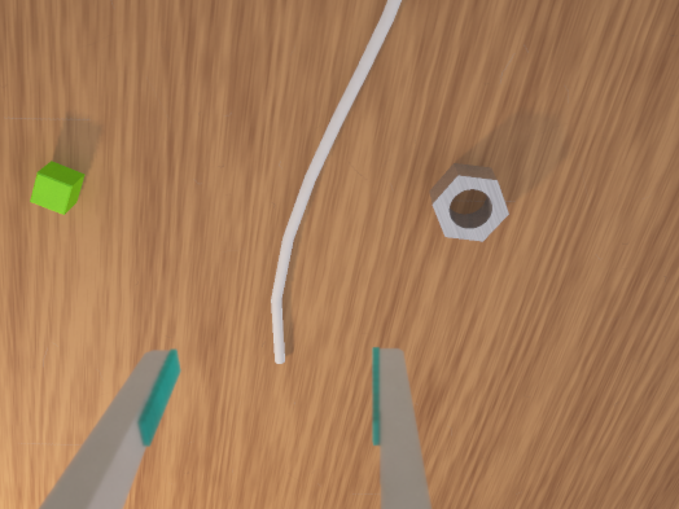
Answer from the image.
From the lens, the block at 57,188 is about 38 centimetres away.
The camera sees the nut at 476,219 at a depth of 38 centimetres.
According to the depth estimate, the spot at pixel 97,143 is 38 centimetres from the camera.
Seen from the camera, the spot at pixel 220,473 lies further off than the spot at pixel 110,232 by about 9 centimetres.
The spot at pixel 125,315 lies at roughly 44 centimetres from the camera.
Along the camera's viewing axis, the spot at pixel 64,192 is 38 centimetres out.
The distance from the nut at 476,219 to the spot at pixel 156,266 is 20 centimetres.
